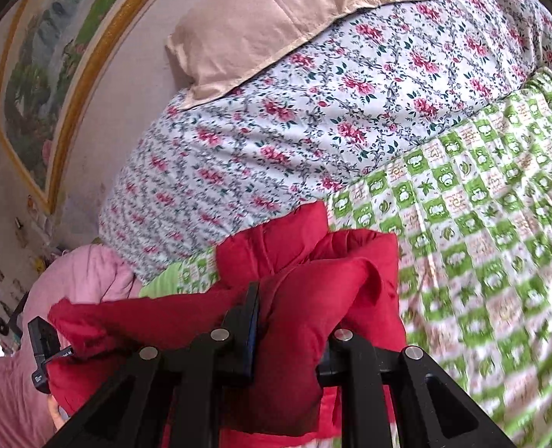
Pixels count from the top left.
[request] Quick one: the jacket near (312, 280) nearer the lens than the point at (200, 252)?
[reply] yes
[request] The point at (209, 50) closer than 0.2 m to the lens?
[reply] no
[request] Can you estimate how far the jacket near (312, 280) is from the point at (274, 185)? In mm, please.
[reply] approx 378 mm
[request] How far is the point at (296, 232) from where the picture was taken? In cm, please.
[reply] The point at (296, 232) sits about 40 cm away.
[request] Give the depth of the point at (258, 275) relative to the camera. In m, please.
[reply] I'd estimate 0.44 m.
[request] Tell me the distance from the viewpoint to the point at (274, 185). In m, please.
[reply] Looks like 0.47 m.
